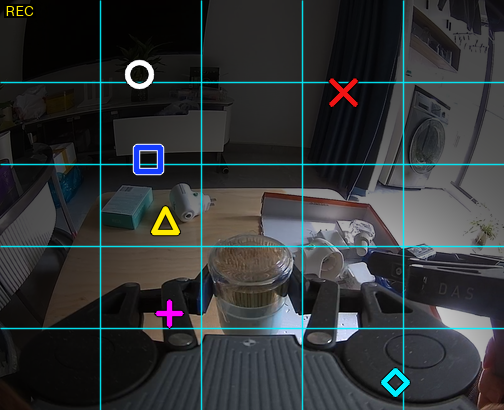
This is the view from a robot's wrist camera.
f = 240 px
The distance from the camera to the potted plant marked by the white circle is 1.027 m.
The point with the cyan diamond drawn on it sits 0.038 m from the camera.
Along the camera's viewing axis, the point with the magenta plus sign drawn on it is 0.074 m out.
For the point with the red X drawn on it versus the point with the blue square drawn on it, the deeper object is the point with the blue square drawn on it.
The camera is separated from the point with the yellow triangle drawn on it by 0.393 m.
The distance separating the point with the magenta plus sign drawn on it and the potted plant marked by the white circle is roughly 1.390 m.
